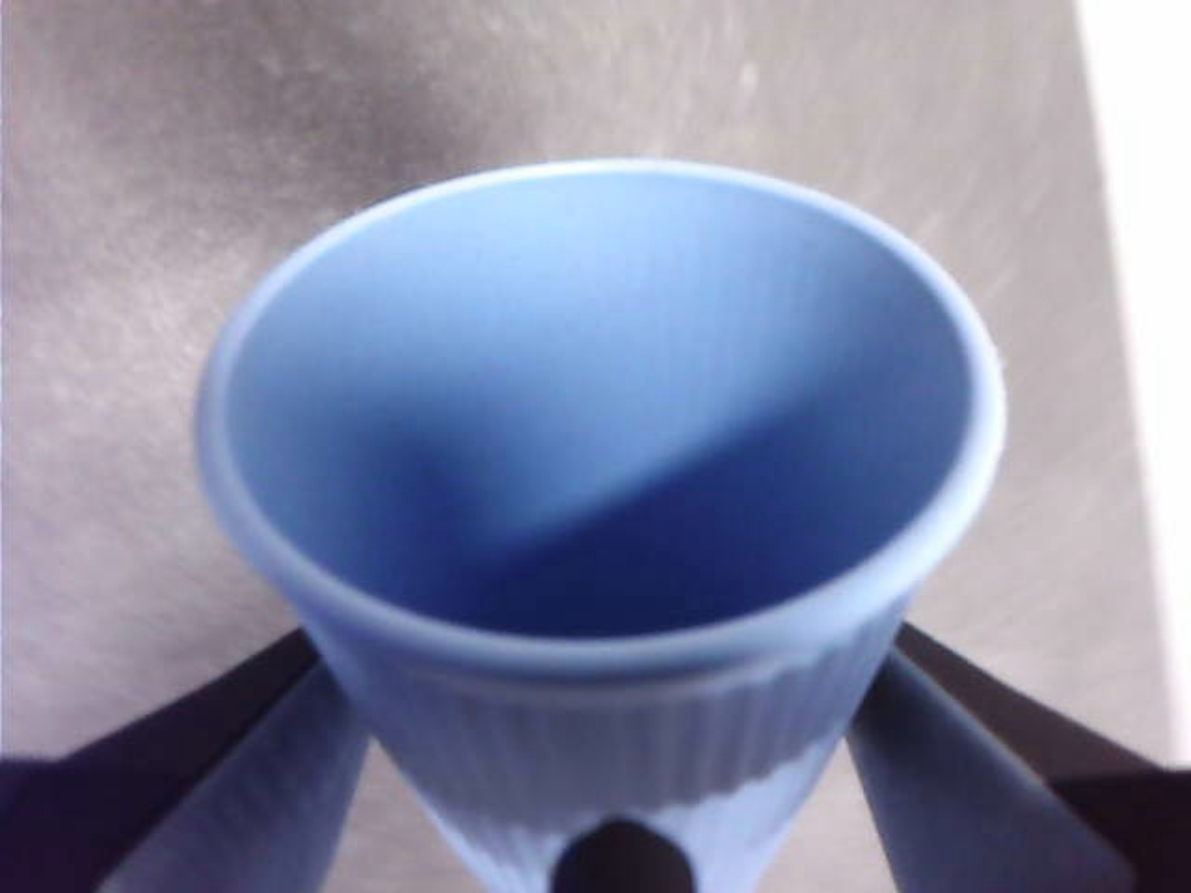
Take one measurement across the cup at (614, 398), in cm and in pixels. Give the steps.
Real span ≈ 7.7 cm
Edge pixels: (397, 762), (748, 175)
Span in the image = √((748 - 397)² + (762 - 175)²) = 684 px
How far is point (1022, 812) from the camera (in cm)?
8.8
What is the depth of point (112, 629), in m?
0.184
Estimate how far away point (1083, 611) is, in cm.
56.9
